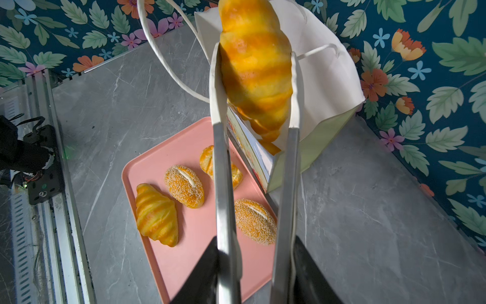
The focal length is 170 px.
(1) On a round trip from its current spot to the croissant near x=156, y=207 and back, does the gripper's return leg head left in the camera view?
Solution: no
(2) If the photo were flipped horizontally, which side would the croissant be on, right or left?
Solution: right
